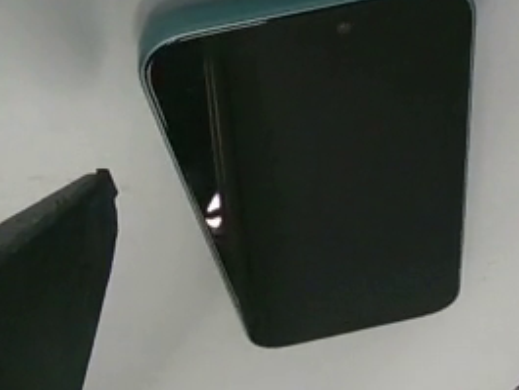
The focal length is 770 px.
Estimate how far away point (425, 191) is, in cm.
20.4
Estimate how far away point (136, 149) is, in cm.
18.2
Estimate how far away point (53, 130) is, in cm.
17.3
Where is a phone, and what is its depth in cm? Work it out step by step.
Pixel: (310, 102)
Opposite edges: (187, 187), (467, 128)
Apparent size = sqrt((467 - 187)^2 + (187 - 128)^2) = 286 px
True size: about 6.9 cm
Depth = focal length * true size / apparent size = 770 * 6.9 / 286 = 18.6 cm
